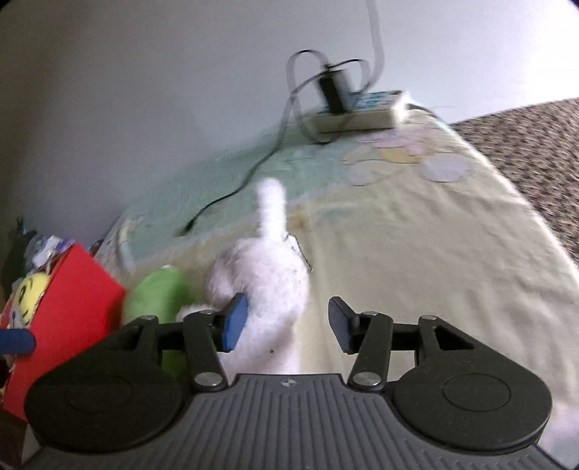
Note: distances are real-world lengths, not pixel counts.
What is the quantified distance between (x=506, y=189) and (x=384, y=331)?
0.232m

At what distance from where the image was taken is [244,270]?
5.53 inches

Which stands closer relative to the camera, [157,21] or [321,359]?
[321,359]

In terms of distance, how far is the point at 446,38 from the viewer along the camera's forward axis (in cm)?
39.5

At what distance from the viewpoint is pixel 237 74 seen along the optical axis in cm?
47.9

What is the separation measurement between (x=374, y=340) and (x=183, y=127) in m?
0.616

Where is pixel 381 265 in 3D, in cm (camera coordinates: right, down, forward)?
(7.5, 2.5, 21.2)

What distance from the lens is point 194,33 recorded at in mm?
409

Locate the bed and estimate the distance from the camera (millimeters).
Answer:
(416,235), 217 millimeters

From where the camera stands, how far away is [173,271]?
0.736 ft

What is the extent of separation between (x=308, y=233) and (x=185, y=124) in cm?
44.8

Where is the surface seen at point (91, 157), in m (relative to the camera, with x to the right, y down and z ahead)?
(-0.548, -0.216, 0.576)

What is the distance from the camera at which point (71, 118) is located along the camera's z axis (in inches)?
19.34

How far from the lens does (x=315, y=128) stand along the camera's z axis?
0.449 meters

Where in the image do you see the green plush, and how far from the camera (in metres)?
(155, 293), 0.203 metres

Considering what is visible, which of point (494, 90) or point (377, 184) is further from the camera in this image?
point (494, 90)

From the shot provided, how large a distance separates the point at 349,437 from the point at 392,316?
151 mm

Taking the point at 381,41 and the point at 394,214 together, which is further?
the point at 381,41

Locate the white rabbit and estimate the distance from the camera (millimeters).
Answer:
(270, 278), 135 millimeters

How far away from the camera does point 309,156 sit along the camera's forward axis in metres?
0.403
